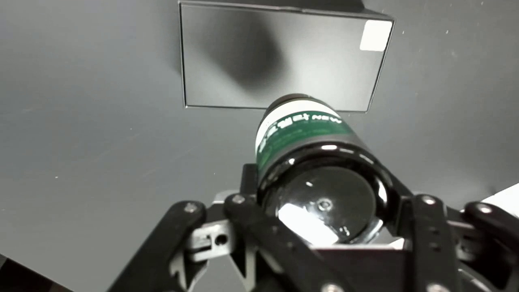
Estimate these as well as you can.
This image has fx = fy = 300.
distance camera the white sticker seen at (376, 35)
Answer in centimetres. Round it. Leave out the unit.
28
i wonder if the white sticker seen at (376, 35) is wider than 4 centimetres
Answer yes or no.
no
